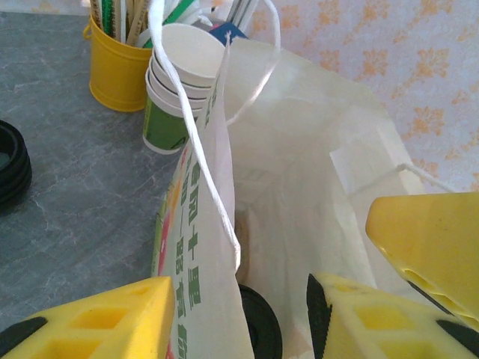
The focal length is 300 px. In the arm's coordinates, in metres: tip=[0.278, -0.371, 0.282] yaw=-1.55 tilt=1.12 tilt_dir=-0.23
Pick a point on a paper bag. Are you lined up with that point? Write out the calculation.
Paper bag: pixel (318, 149)
Spot straight below the gripper: (120, 353)
Gap right in the image ≈ 0.114 m
Gap up in the image ≈ 0.152 m
Image right, in the arm's axes = (cos(yaw), sin(yaw)) = (cos(-1.55), sin(-1.55)) = (0.021, -1.000)
Image up, in the arm's axes = (-sin(yaw), cos(yaw)) = (1.000, 0.021)
Move = gap right × image right + gap up × image up = 0.114 × (0.021, -1.000) + 0.152 × (1.000, 0.021) = (0.154, -0.111) m
Target = tip + move = (0.278, -0.371) + (0.154, -0.111) = (0.432, -0.482) m
Length of the move = √(0.154² + (-0.111)²) = 0.190 m
Lined up (within 0.02 m)? 0.190 ≥ 0.02, so no
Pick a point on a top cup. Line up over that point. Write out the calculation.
Top cup: pixel (193, 50)
Spot straight below the gripper: (120, 353)
Gap right in the image ≈ -0.005 m (measured in the arm's xy plane; from this camera angle, the point appears right of the landing spot)
Gap up in the image ≈ 0.275 m
Image right, in the arm's axes = (cos(yaw), sin(yaw)) = (cos(-1.55), sin(-1.55)) = (0.021, -1.000)
Image up, in the arm's axes = (-sin(yaw), cos(yaw)) = (1.000, 0.021)
Move = gap right × image right + gap up × image up = -0.005 × (0.021, -1.000) + 0.275 × (1.000, 0.021) = (0.275, 0.011) m
Target = tip + move = (0.278, -0.371) + (0.275, 0.011) = (0.553, -0.360) m
Length of the move = √(0.275² + 0.011²) = 0.275 m
Lined up to begin with (within 0.02 m)? 0.275 ≥ 0.02, so no
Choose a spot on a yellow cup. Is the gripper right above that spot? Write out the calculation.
Yellow cup: pixel (118, 63)
Spot straight below the gripper: (120, 353)
Gap right in the image ≈ -0.082 m
Gap up in the image ≈ 0.313 m
Image right, in the arm's axes = (cos(yaw), sin(yaw)) = (cos(-1.55), sin(-1.55)) = (0.021, -1.000)
Image up, in the arm's axes = (-sin(yaw), cos(yaw)) = (1.000, 0.021)
Move = gap right × image right + gap up × image up = -0.082 × (0.021, -1.000) + 0.313 × (1.000, 0.021) = (0.311, 0.089) m
Target = tip + move = (0.278, -0.371) + (0.311, 0.089) = (0.589, -0.282) m
Length of the move = √(0.311² + 0.089²) = 0.323 m
Lined up (within 0.02 m)? 0.323 ≥ 0.02, so no
